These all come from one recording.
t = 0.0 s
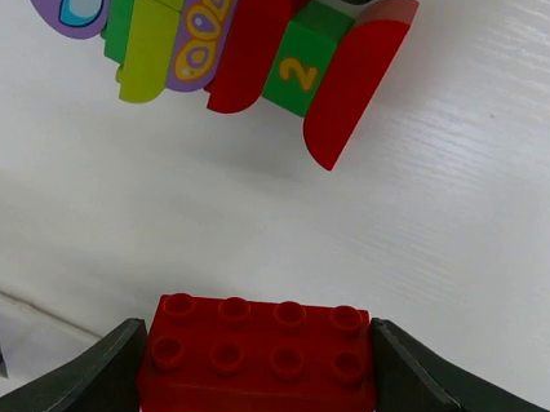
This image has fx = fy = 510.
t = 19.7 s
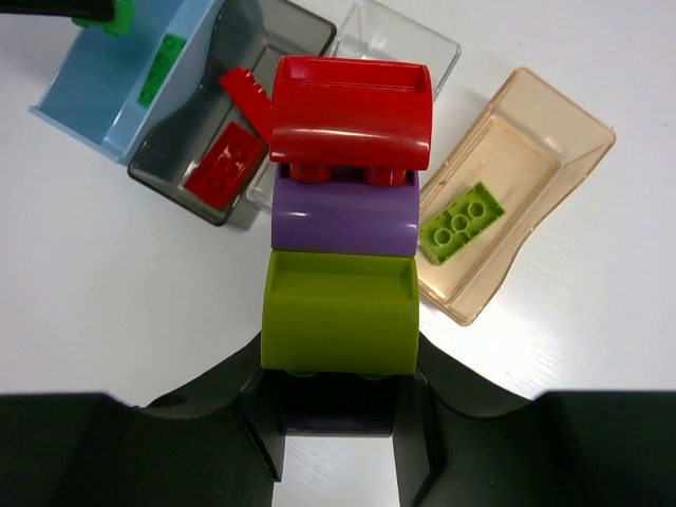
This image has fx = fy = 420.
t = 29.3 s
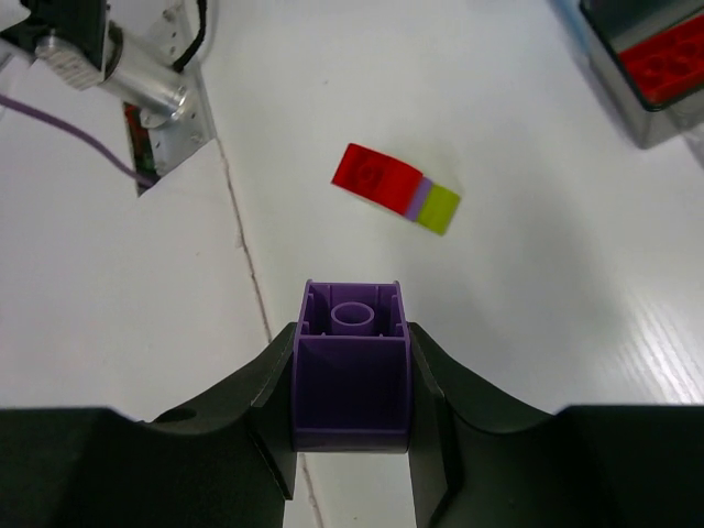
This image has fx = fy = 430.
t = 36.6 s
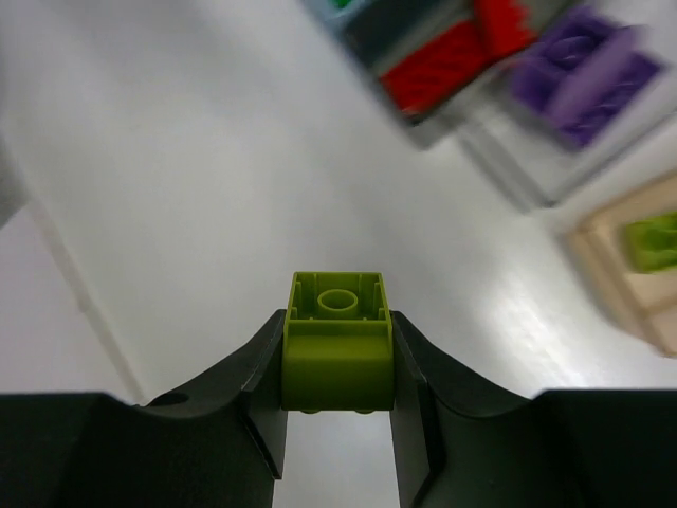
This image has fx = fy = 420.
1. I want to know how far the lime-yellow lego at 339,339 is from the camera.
In camera coordinates, the lime-yellow lego at 339,339 has a depth of 119 mm.
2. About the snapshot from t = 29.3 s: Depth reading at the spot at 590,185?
The spot at 590,185 has a depth from the camera of 278 mm.
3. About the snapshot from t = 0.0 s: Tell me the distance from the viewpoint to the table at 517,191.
Looking through the camera, the table at 517,191 is about 222 mm away.
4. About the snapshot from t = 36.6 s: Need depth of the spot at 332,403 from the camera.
Along the camera's viewing axis, the spot at 332,403 is 111 mm out.
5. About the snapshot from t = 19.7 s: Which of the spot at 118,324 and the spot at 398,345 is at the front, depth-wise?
In the depth comparison of the spot at 118,324 and the spot at 398,345, the closer one is the spot at 398,345.
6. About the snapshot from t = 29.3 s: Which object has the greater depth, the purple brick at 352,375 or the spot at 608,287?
For the purple brick at 352,375 versus the spot at 608,287, the deeper object is the spot at 608,287.
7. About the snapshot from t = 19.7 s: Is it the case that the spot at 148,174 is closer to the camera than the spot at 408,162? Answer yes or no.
No
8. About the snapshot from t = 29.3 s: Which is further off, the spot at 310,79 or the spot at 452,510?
Between the spot at 310,79 and the spot at 452,510, the one lying at greater depth is the spot at 310,79.
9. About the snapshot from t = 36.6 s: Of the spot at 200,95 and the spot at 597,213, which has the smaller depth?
In the depth comparison of the spot at 200,95 and the spot at 597,213, the closer one is the spot at 597,213.
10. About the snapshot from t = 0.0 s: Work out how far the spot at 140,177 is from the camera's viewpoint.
Looking through the camera, the spot at 140,177 is about 285 mm away.
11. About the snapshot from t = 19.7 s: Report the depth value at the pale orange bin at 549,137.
The picture puts the pale orange bin at 549,137 at a depth of 322 mm.
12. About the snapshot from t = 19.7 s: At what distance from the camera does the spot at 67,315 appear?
From the lens, the spot at 67,315 is about 346 mm away.
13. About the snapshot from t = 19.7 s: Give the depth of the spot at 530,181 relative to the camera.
The distance between the lens and the spot at 530,181 is 332 mm.
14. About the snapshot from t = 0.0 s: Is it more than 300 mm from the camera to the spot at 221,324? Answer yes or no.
No
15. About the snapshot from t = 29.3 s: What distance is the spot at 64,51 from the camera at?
The range from the camera to the spot at 64,51 is 364 mm.
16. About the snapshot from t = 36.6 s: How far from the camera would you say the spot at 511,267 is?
Along the camera's viewing axis, the spot at 511,267 is 279 mm out.
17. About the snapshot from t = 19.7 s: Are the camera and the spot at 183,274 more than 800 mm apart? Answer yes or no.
No
